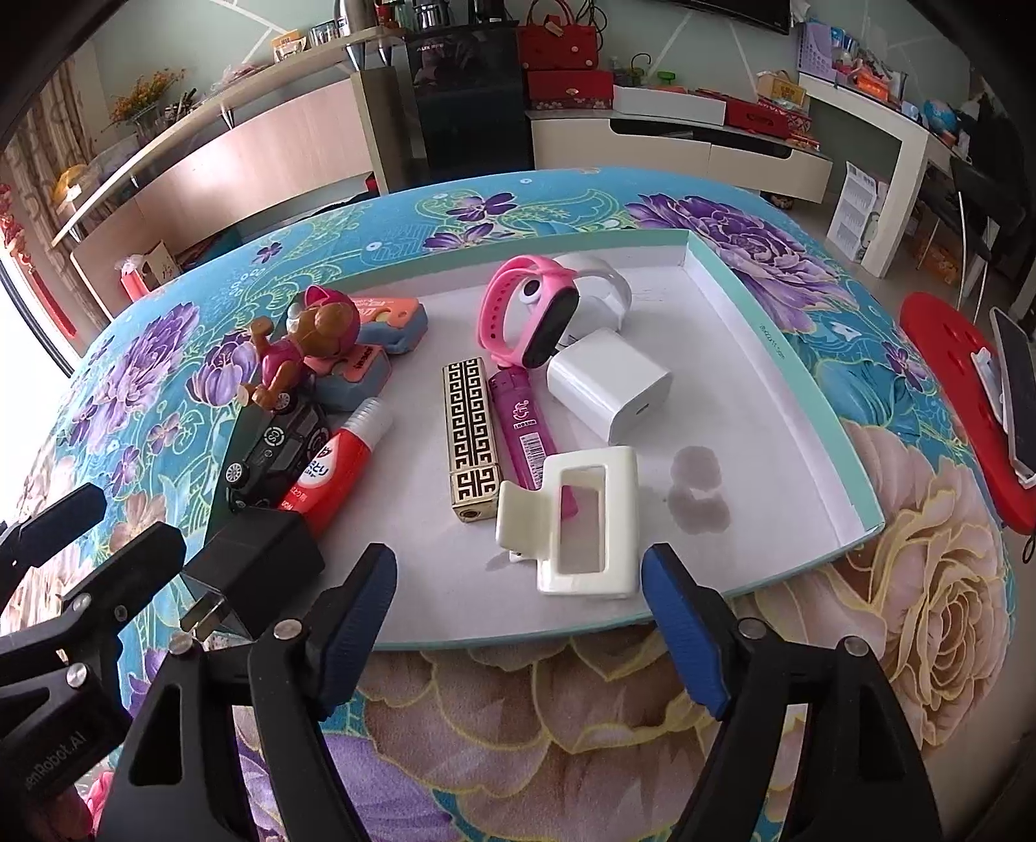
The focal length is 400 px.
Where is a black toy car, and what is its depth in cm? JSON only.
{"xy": [279, 454], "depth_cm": 16.4}
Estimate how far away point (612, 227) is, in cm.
29.3
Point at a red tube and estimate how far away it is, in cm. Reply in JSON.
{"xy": [337, 473], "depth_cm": 16.4}
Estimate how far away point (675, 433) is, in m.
0.177
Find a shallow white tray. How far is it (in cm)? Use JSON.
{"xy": [777, 415], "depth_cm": 17.6}
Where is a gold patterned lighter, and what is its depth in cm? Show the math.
Pixel: (471, 441)
Edge pixels: (447, 442), (494, 437)
Size in the image = sqrt((494 - 447)^2 + (442 - 437)^2) = 47 px
True size ≈ 2.0 cm
Distance = focal length * true size / size in the image = 400 * 2.0 / 47 = 17.0 cm
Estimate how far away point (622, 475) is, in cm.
13.0
